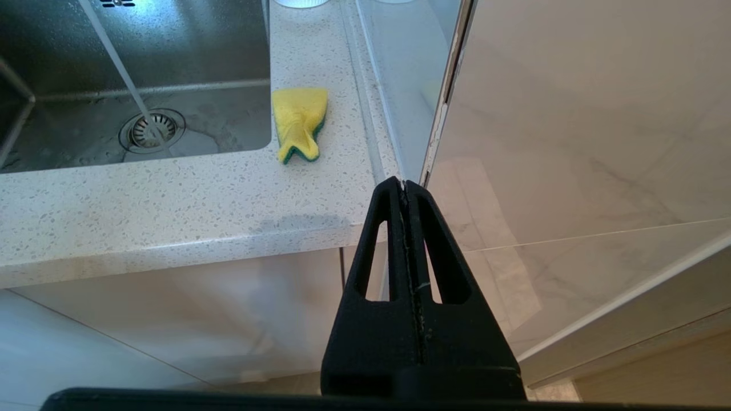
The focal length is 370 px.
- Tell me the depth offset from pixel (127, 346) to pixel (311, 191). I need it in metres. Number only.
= -0.155
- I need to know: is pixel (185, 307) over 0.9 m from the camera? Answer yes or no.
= No.
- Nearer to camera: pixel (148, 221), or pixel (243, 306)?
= pixel (148, 221)
